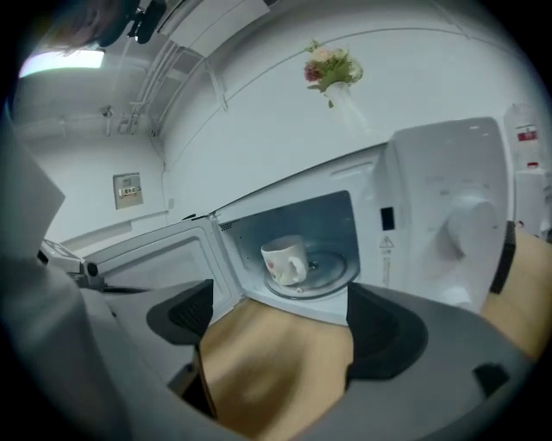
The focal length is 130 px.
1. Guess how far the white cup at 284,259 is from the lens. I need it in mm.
247 mm
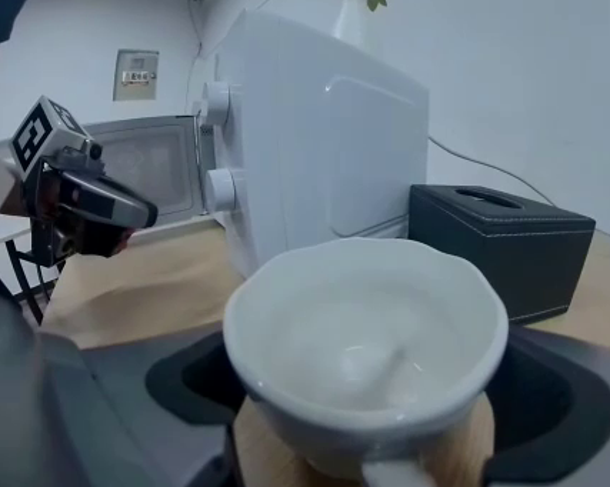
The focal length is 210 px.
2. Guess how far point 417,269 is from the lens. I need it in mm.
106 mm
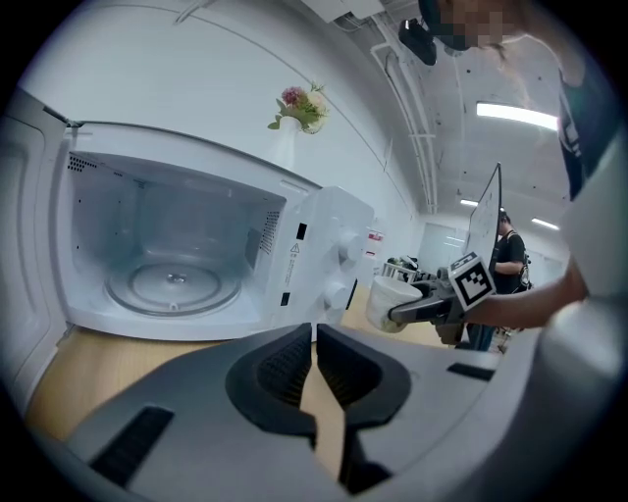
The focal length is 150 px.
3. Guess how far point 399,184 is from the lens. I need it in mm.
2377 mm
